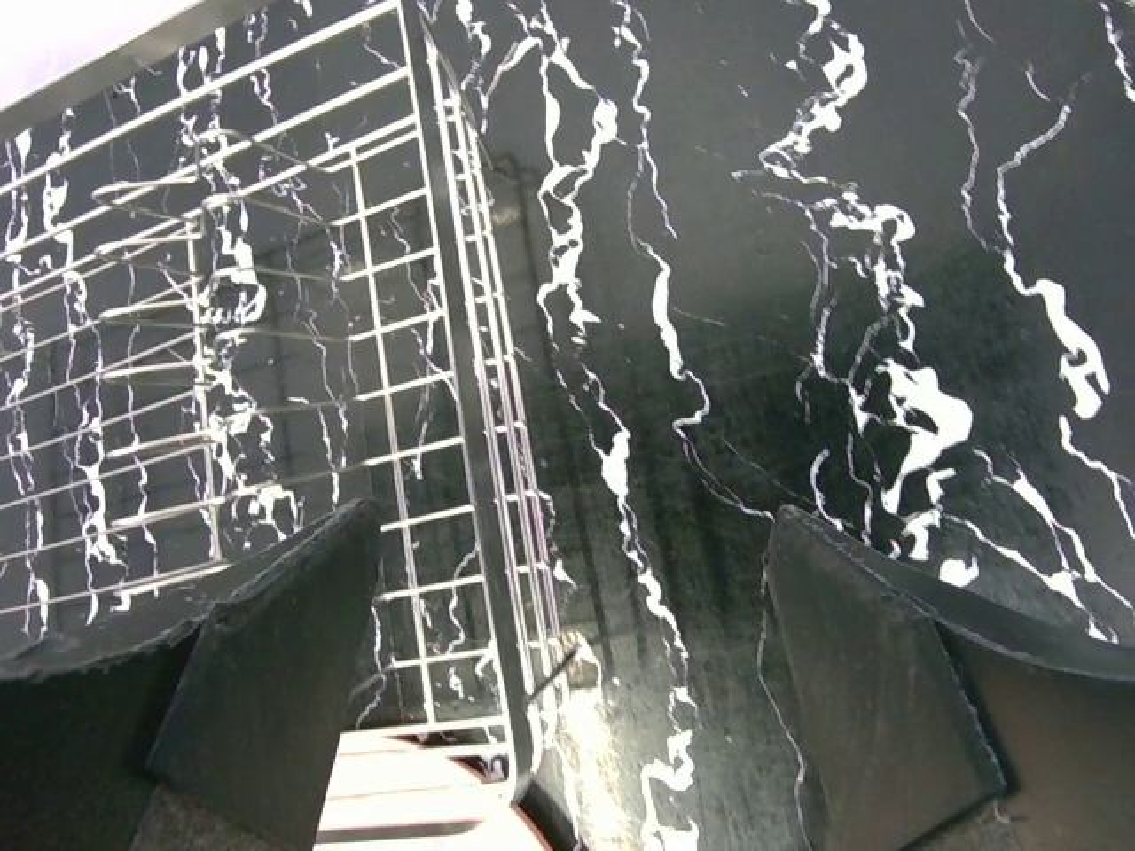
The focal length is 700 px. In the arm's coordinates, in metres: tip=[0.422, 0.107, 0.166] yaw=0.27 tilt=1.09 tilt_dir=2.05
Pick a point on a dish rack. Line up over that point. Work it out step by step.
Dish rack: pixel (286, 346)
Where the gripper would land: (703, 540)
Gap right in the image ≈ -0.221 m
Gap up in the image ≈ 0.107 m
Image right, in the arm's axes = (cos(yaw), sin(yaw)) = (cos(0.27), sin(0.27)) = (0.964, 0.267)
Image up, in the arm's axes = (-sin(yaw), cos(yaw)) = (-0.267, 0.964)
Move = gap right × image right + gap up × image up = -0.221 × (0.964, 0.267) + 0.107 × (-0.267, 0.964) = (-0.242, 0.044) m
Goal = tip + move = (0.422, 0.107) + (-0.242, 0.044) = (0.180, 0.151) m
Distance to move = √((-0.242)² + 0.044²) = 0.246 m
Lined up already (within 0.02 m)? 0.246 ≥ 0.02, so no
